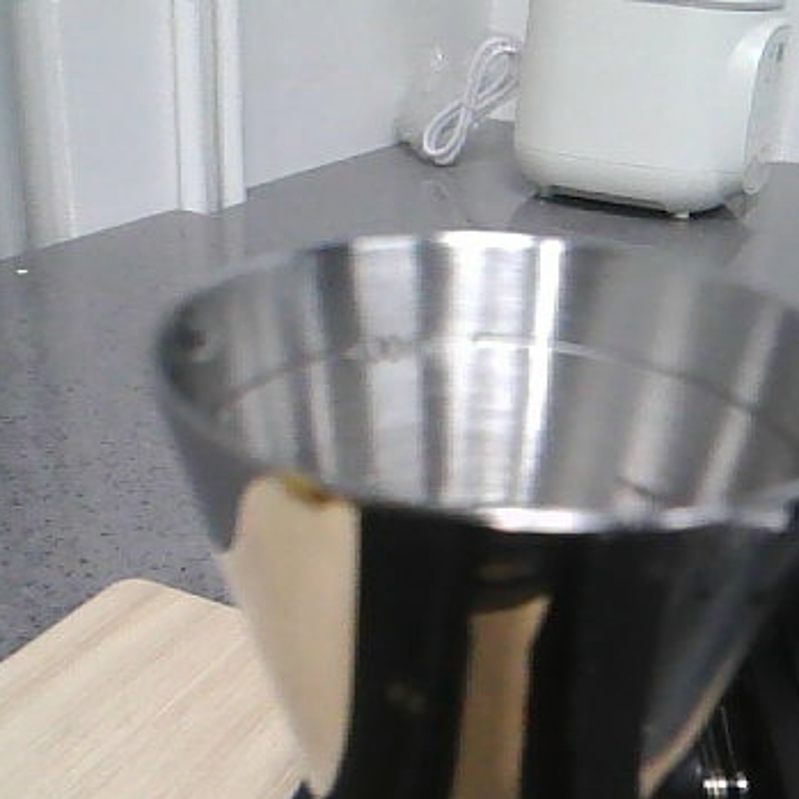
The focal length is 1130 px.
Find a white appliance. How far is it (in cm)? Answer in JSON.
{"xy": [646, 97], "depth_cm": 89.1}
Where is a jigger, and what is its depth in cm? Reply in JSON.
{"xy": [516, 479], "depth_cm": 11.2}
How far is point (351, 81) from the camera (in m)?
1.03
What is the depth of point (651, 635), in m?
0.06
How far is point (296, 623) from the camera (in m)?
0.07
